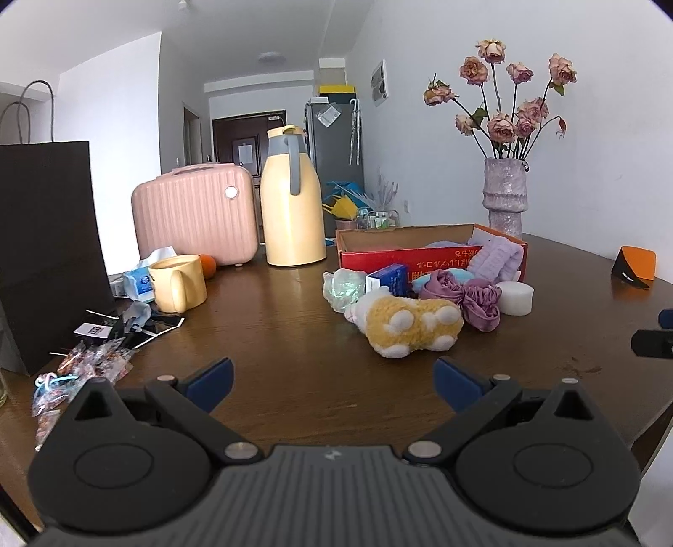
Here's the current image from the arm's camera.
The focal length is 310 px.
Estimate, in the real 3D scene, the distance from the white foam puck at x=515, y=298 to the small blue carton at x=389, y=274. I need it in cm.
17.2 cm
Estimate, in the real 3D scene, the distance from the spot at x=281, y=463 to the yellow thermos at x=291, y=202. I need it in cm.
61.5 cm
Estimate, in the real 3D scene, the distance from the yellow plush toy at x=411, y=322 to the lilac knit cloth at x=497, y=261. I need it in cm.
20.8 cm
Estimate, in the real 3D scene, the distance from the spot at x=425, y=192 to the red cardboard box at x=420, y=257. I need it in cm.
147.3 cm
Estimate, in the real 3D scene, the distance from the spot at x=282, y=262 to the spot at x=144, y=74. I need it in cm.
285.6 cm
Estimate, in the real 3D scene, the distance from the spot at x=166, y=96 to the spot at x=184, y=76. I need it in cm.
71.5 cm
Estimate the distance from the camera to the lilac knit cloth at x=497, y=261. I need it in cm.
40.4 cm
